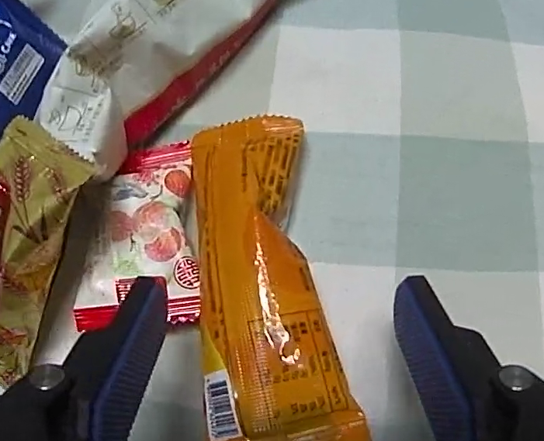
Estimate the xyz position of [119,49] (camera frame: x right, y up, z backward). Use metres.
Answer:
(-0.055, 0.060, -0.155)

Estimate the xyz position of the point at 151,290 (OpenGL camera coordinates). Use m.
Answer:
(-0.029, -0.017, -0.113)

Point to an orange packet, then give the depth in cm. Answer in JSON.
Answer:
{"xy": [254, 185], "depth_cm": 14.6}

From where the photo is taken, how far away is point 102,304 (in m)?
0.14

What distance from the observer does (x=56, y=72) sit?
0.471 ft

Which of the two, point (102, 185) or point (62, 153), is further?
point (102, 185)

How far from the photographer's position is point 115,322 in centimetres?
10.0

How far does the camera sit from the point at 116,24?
5.97 inches

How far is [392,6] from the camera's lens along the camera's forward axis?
0.665 feet

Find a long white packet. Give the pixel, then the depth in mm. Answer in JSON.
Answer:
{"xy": [161, 30], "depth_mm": 162}

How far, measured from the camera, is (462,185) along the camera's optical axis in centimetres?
16.2

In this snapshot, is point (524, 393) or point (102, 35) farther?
point (102, 35)

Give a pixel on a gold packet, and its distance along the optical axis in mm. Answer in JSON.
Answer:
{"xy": [13, 247], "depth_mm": 122}

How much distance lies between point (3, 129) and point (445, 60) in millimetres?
182

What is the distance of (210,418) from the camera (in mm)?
120

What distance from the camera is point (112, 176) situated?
163 mm

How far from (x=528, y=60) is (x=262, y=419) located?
183mm

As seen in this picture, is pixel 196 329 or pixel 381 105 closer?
pixel 196 329

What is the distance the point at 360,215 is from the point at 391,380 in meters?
0.06

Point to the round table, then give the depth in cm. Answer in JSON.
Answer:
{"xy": [510, 61], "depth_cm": 18.3}

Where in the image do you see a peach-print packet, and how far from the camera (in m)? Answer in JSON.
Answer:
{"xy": [145, 239], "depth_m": 0.150}

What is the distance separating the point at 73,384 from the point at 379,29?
0.607 feet
